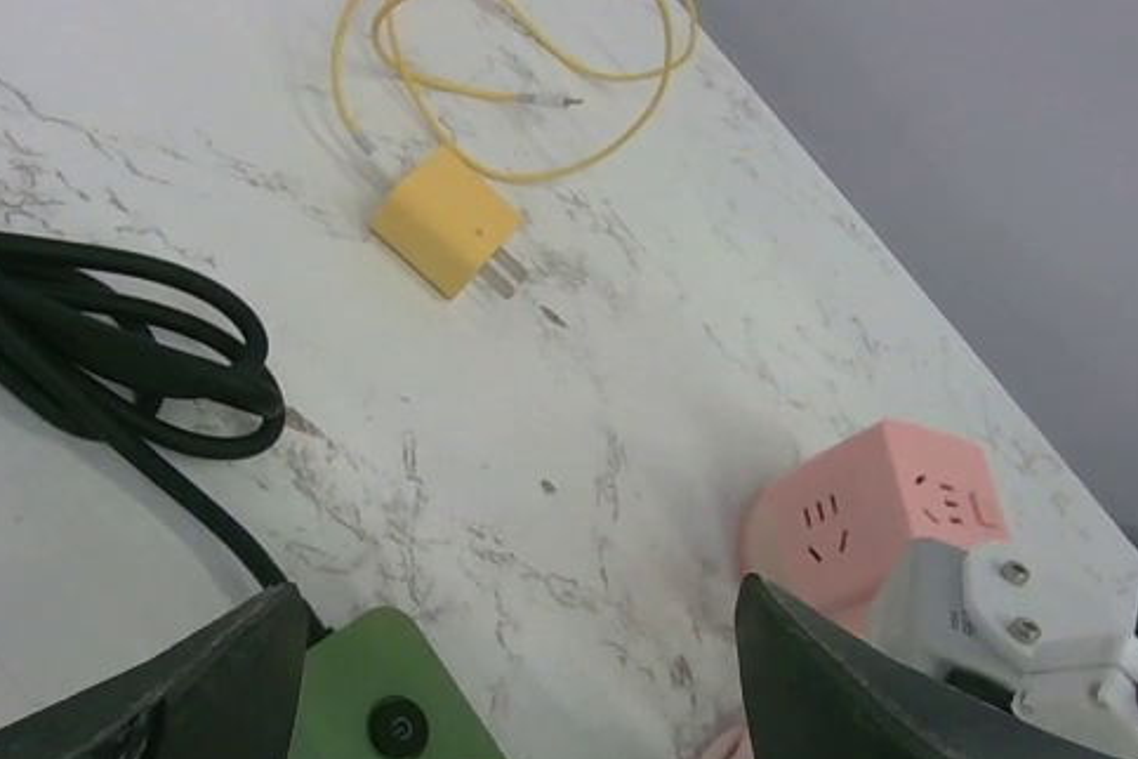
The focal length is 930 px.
direction to move the yellow plug to reach the pink socket block at column 830, row 529, left or right: right
Considering only the image's vertical axis, the way the pink socket block at column 830, row 529 lies from the yellow plug is down.
